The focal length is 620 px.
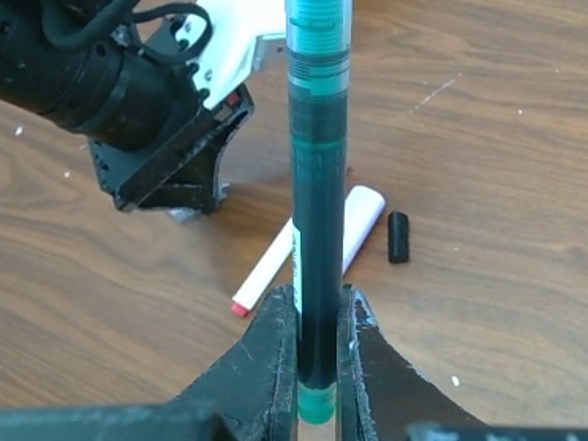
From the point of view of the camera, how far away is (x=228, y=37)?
0.321m

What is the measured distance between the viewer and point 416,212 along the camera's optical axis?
38.5 centimetres

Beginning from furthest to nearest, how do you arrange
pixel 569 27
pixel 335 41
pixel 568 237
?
pixel 569 27 > pixel 568 237 > pixel 335 41

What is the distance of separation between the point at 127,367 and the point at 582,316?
28.2 cm

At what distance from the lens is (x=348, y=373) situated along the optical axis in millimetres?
93

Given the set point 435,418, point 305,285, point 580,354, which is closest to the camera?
point 435,418

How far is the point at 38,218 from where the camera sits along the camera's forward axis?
0.507 metres

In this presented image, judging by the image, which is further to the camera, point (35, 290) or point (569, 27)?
point (35, 290)

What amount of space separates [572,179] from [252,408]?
1.077ft

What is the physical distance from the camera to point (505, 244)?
1.165 ft

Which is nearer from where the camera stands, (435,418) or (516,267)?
(435,418)

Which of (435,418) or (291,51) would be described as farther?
(291,51)

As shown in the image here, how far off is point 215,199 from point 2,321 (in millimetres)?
192

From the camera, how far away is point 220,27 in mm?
325

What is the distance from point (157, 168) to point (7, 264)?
22.0 cm

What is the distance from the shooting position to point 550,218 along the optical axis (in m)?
0.351

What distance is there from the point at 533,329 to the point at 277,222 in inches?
6.98

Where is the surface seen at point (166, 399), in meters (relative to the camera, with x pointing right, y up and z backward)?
(-0.080, -0.112, -0.393)

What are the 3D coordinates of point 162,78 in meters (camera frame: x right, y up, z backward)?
(-0.069, 0.074, -0.330)

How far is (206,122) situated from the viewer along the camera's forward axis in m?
0.333

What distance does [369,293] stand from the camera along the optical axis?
0.374 metres

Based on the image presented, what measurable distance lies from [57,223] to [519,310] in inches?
13.85

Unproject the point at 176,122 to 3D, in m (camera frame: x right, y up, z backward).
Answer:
(-0.062, 0.052, -0.333)
